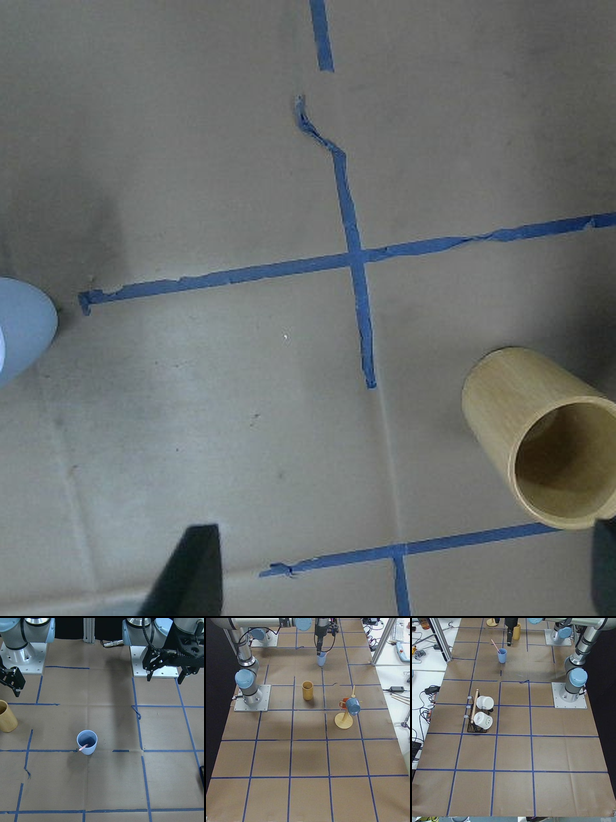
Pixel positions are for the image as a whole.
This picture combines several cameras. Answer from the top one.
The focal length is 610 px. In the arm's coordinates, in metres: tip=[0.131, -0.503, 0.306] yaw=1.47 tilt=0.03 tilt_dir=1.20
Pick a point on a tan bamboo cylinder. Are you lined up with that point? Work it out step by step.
Tan bamboo cylinder: pixel (557, 454)
Where the gripper would land: (364, 352)
Error right in the image: about 0.136 m
Error up in the image: about -0.072 m
Image right, in the arm's axes = (cos(yaw), sin(yaw)) = (cos(1.47), sin(1.47)) = (0.101, 0.995)
Image up, in the arm's axes = (-sin(yaw), cos(yaw)) = (-0.995, 0.101)
Move = error right * image right + error up * image up = 0.136 * (0.101, 0.995) + (-0.072) * (-0.995, 0.101) = (0.085, 0.128) m
Goal = tip + move = (0.131, -0.503) + (0.085, 0.128) = (0.216, -0.375) m
Length of the move = sqrt(0.085^2 + 0.128^2) = 0.154 m
Lined up (within 0.02 m)? 0.154 >= 0.02, so no
